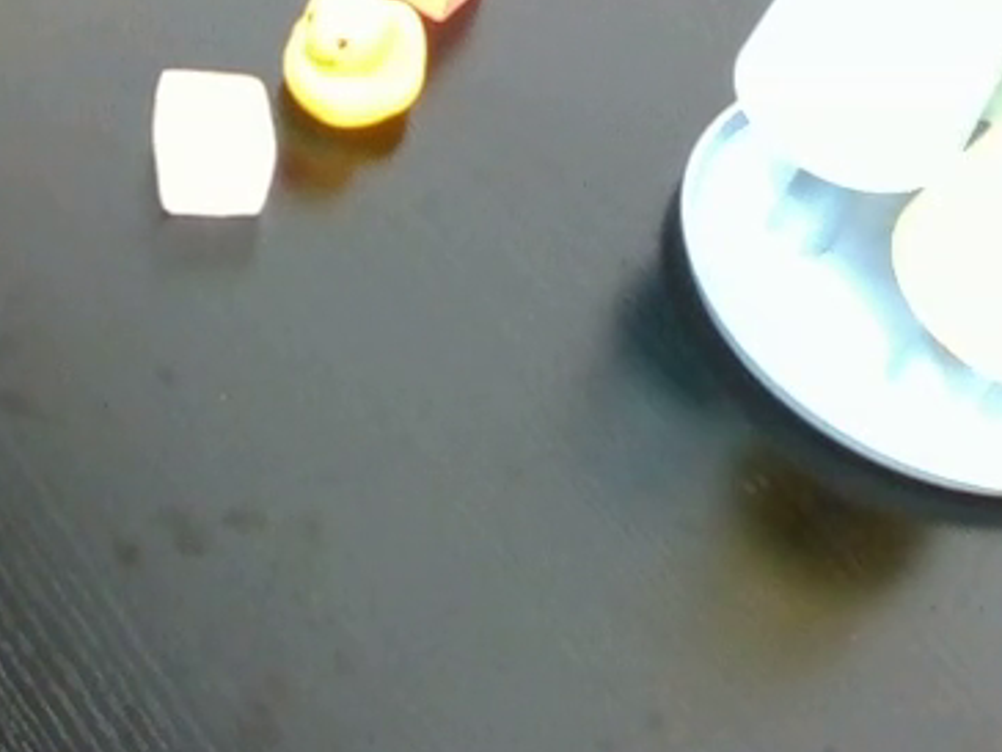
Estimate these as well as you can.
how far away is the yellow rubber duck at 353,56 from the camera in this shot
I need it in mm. 586 millimeters
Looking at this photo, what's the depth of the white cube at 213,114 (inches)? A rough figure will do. 22 inches
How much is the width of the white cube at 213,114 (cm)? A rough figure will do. 4 centimeters
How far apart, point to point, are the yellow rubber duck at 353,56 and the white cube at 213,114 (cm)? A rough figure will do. 6 centimeters
